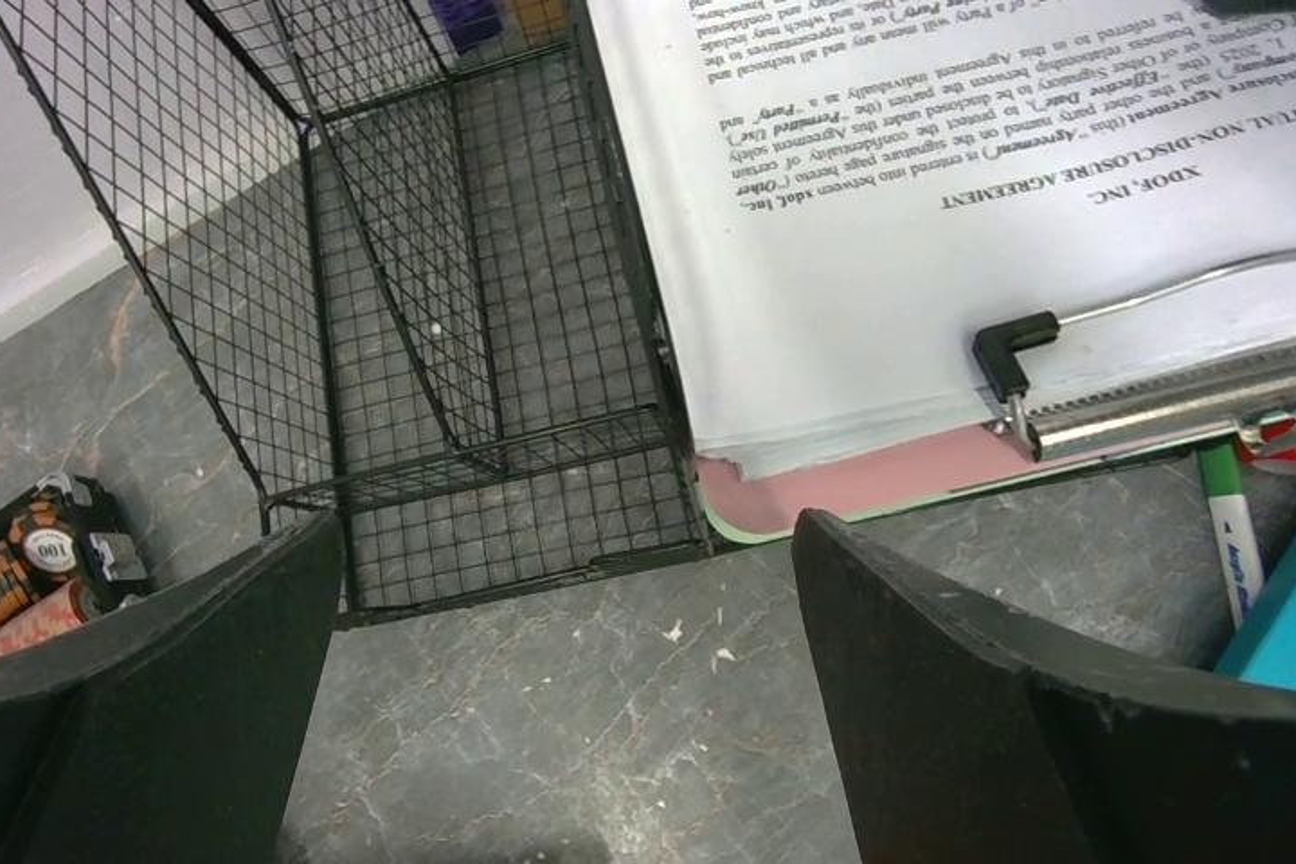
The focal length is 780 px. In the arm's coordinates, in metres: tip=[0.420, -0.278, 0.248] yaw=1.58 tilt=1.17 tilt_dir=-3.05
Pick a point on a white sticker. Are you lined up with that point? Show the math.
White sticker: pixel (47, 544)
Where the gripper would land, going straight down: (676, 606)
Offset right in the picture ≈ -0.330 m
Offset up in the picture ≈ 0.037 m
Picture right, in the arm's axes = (cos(yaw), sin(yaw)) = (cos(1.58), sin(1.58)) = (-0.009, 1.000)
Picture up, in the arm's axes = (-sin(yaw), cos(yaw)) = (-1.000, -0.009)
Move = offset right × picture right + offset up × picture up = -0.330 × (-0.009, 1.000) + 0.037 × (-1.000, -0.009) = (-0.034, -0.330) m
Goal = tip + move = (0.420, -0.278) + (-0.034, -0.330) = (0.386, -0.608) m
Length of the move = √((-0.034)² + (-0.330)²) = 0.332 m
Lined up (within 0.02 m)? 0.332 ≥ 0.02, so no
